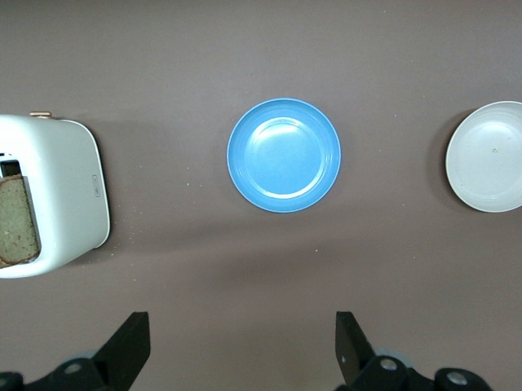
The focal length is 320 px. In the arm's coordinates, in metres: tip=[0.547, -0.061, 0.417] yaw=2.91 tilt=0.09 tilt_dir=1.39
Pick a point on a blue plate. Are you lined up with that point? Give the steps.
Blue plate: pixel (283, 154)
Spot straight below the gripper: (256, 192)
Error right in the picture ≈ 0.049 m
Error up in the picture ≈ 0.066 m
Picture right, in the arm's axes = (cos(yaw), sin(yaw)) = (cos(2.91), sin(2.91)) = (-0.973, 0.230)
Picture up, in the arm's axes = (-sin(yaw), cos(yaw)) = (-0.230, -0.973)
Move = error right × picture right + error up × picture up = 0.049 × (-0.973, 0.230) + 0.066 × (-0.230, -0.973) = (-0.063, -0.053) m
Target = tip + move = (0.547, -0.061) + (-0.063, -0.053) = (0.484, -0.114) m
Length of the move = √((-0.063)² + (-0.053)²) = 0.082 m
Lined up (within 0.02 m)? 0.082 ≥ 0.02, so no
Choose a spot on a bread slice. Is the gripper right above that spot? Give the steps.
Bread slice: pixel (19, 243)
Spot straight below the gripper: (256, 192)
Error right in the picture ≈ -0.300 m
Error up in the picture ≈ -0.031 m
Picture right, in the arm's axes = (cos(yaw), sin(yaw)) = (cos(2.91), sin(2.91)) = (-0.973, 0.230)
Picture up, in the arm's axes = (-sin(yaw), cos(yaw)) = (-0.230, -0.973)
Move = error right × picture right + error up × picture up = -0.300 × (-0.973, 0.230) + (-0.031) × (-0.230, -0.973) = (0.299, -0.039) m
Target = tip + move = (0.547, -0.061) + (0.299, -0.039) = (0.846, -0.100) m
Length of the move = √(0.299² + (-0.039)²) = 0.302 m
Lined up (within 0.02 m)? 0.302 ≥ 0.02, so no
